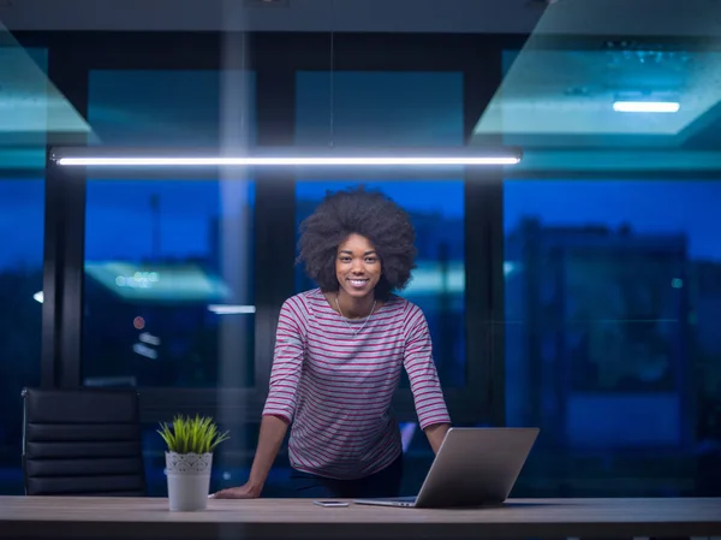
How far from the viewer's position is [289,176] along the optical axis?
4883 millimetres

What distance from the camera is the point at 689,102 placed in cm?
500

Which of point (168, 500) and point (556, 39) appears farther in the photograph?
point (556, 39)

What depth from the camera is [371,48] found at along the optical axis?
4953 millimetres

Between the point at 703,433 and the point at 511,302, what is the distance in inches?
48.7

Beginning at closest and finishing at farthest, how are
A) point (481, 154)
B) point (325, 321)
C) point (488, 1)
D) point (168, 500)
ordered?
1. point (168, 500)
2. point (325, 321)
3. point (481, 154)
4. point (488, 1)

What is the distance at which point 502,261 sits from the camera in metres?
4.87

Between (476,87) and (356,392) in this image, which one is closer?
(356,392)

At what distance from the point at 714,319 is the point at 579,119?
129 centimetres

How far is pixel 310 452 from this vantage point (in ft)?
9.86

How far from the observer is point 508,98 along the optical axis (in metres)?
4.93

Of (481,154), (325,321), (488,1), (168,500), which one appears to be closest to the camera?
(168,500)

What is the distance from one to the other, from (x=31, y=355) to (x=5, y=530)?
311 cm

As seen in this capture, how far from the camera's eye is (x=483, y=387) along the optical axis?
4.82 m

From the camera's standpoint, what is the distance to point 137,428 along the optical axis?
350 cm

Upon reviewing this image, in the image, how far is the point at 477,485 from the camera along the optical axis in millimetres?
2242

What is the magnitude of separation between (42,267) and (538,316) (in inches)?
104

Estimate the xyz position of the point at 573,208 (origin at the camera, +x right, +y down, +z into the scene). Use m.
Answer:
(1.14, -0.33, 4.91)

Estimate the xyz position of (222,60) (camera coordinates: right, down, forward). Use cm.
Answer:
(-74, -113, 496)

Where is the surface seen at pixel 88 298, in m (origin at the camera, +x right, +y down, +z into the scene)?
(-1.45, 0.15, 4.93)

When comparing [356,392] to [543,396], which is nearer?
[356,392]

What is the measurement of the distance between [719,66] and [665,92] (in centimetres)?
30

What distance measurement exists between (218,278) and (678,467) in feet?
8.66
